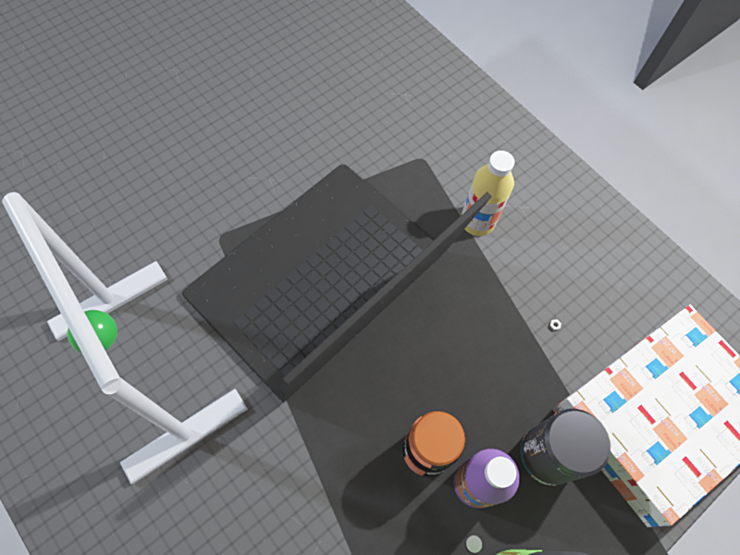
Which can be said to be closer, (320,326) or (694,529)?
(320,326)

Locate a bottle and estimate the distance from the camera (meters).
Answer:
(497, 186), 0.776 meters

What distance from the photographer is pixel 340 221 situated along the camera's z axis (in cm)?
87.2

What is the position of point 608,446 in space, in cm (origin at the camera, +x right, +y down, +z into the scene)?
(26.2, 18.6, 65.7)

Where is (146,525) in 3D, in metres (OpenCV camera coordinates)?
(-0.265, 0.295, 0.708)

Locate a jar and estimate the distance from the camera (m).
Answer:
(433,444), 0.656 m

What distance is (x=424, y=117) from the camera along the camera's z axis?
3.187ft

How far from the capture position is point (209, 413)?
752 mm

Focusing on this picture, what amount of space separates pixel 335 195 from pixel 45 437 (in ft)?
1.640

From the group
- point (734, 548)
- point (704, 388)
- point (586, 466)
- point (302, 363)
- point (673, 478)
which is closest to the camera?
point (302, 363)

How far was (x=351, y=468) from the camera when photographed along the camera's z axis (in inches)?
29.24

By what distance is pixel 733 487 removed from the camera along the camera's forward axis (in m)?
1.666

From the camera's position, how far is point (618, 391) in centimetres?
73.3

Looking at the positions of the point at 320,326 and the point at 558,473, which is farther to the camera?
the point at 320,326

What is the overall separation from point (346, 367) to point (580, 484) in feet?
1.080

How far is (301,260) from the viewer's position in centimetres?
84.4

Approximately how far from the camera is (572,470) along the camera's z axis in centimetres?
64.5

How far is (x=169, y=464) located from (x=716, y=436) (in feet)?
2.181

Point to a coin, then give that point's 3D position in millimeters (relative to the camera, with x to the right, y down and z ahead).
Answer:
(474, 544), at (124, 318, 710)

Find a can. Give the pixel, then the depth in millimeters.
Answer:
(565, 448), 654 millimeters

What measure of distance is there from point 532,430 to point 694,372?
218 mm
